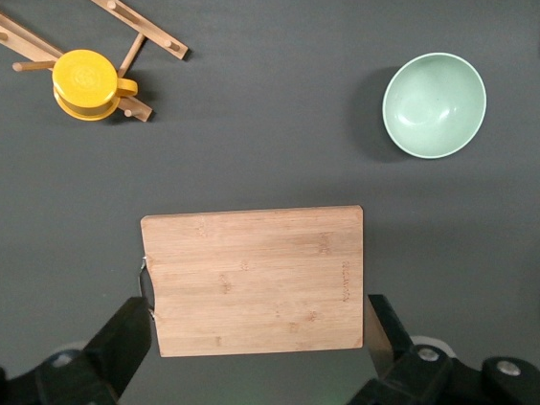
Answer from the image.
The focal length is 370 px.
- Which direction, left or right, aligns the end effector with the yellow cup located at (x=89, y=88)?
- Left.
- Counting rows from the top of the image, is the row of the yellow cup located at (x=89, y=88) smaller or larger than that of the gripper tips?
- Smaller.
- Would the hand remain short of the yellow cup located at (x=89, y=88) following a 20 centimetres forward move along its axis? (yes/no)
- Yes.
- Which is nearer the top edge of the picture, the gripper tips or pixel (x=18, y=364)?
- The gripper tips.
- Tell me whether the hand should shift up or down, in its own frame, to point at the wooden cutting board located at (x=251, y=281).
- Down.
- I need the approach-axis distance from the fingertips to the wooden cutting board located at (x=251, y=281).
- 0.400 metres.
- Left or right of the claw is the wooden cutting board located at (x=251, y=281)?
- Left.
